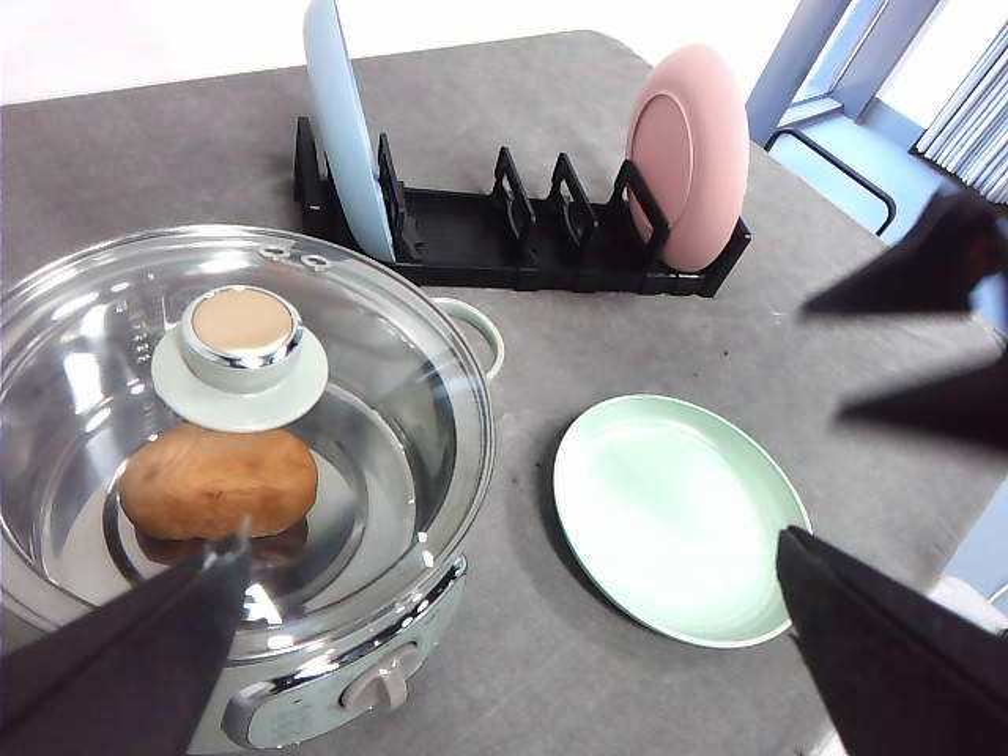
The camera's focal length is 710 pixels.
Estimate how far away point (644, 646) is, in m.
0.46
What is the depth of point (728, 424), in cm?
58.7
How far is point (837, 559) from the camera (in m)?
0.10
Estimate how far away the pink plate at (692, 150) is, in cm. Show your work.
Real span ≈ 19.5 cm
Opposite edges: (687, 46), (687, 271)
Span in pixels = 271 − 46 = 225 px
Depth = focal length × real span ÷ span in pixels = 710 × 19.5 ÷ 225 = 61.5 cm
